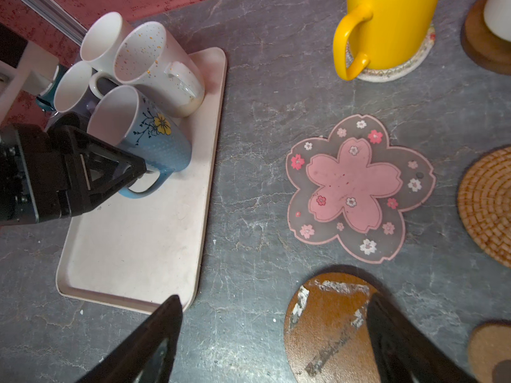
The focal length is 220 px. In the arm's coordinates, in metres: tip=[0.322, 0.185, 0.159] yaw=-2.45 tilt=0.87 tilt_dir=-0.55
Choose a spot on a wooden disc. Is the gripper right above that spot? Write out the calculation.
Wooden disc: at (497, 55)
Going straight down, the gripper lands at: (318, 285)
Offset right in the image ≈ 0.194 m
Offset up in the image ≈ 0.199 m
Image right, in the arm's axes = (cos(yaw), sin(yaw)) = (cos(-2.45), sin(-2.45)) = (-0.770, -0.638)
Image up, in the arm's axes = (-sin(yaw), cos(yaw)) = (0.638, -0.770)
Move = offset right · image right + offset up · image up = 0.194 · (-0.770, -0.638) + 0.199 · (0.638, -0.770) = (-0.022, -0.277) m
Target = tip + move = (0.322, 0.185) + (-0.022, -0.277) = (0.300, -0.092) m
Length of the move = √((-0.022)² + (-0.277)²) = 0.278 m
Lined up (within 0.02 m)? 0.278 ≥ 0.02, so no
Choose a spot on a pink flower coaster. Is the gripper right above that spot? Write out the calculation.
Pink flower coaster: at (361, 180)
Going straight down, the gripper lands at: (318, 285)
Offset right in the image ≈ 0.054 m
Offset up in the image ≈ 0.100 m
Image right, in the arm's axes = (cos(yaw), sin(yaw)) = (cos(-2.45), sin(-2.45)) = (-0.770, -0.638)
Image up, in the arm's axes = (-sin(yaw), cos(yaw)) = (0.638, -0.770)
Move = offset right · image right + offset up · image up = 0.054 · (-0.770, -0.638) + 0.100 · (0.638, -0.770) = (0.022, -0.111) m
Target = tip + move = (0.322, 0.185) + (0.022, -0.111) = (0.344, 0.074) m
Length of the move = √(0.022² + (-0.111)²) = 0.113 m
Lined up (within 0.02 m)? 0.113 ≥ 0.02, so no
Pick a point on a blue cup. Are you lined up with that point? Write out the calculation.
Blue cup: at (133, 125)
Going straight down, the gripper lands at: (318, 285)
Offset right in the image ≈ -0.168 m
Offset up in the image ≈ 0.152 m
Image right, in the arm's axes = (cos(yaw), sin(yaw)) = (cos(-2.45), sin(-2.45)) = (-0.770, -0.638)
Image up, in the arm's axes = (-sin(yaw), cos(yaw)) = (0.638, -0.770)
Move = offset right · image right + offset up · image up = -0.168 · (-0.770, -0.638) + 0.152 · (0.638, -0.770) = (0.226, -0.010) m
Target = tip + move = (0.322, 0.185) + (0.226, -0.010) = (0.548, 0.175) m
Length of the move = √(0.226² + (-0.010)²) = 0.226 m
Lined up (within 0.02 m)? 0.226 ≥ 0.02, so no
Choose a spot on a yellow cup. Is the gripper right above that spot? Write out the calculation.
Yellow cup: at (385, 27)
Going straight down, the gripper lands at: (318, 285)
Offset right in the image ≈ 0.089 m
Offset up in the image ≈ 0.211 m
Image right, in the arm's axes = (cos(yaw), sin(yaw)) = (cos(-2.45), sin(-2.45)) = (-0.770, -0.638)
Image up, in the arm's axes = (-sin(yaw), cos(yaw)) = (0.638, -0.770)
Move = offset right · image right + offset up · image up = 0.089 · (-0.770, -0.638) + 0.211 · (0.638, -0.770) = (0.066, -0.219) m
Target = tip + move = (0.322, 0.185) + (0.066, -0.219) = (0.388, -0.034) m
Length of the move = √(0.066² + (-0.219)²) = 0.229 m
Lined up (within 0.02 m)? 0.229 ≥ 0.02, so no
